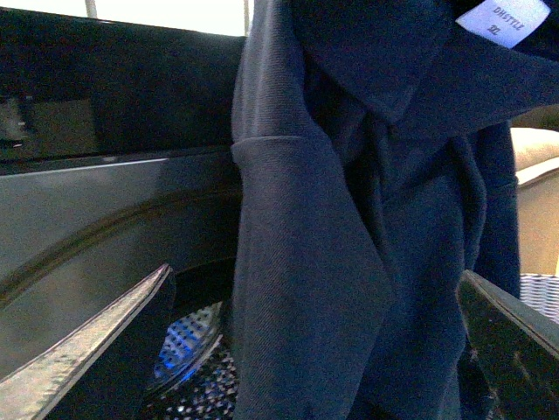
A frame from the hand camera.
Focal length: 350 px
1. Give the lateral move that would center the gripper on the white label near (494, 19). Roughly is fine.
8 centimeters right
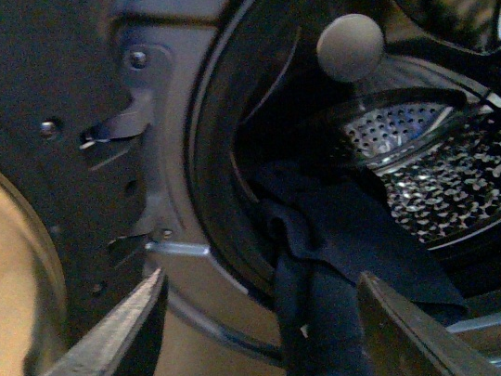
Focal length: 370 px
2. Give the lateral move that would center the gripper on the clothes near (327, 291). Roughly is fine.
9 centimeters right
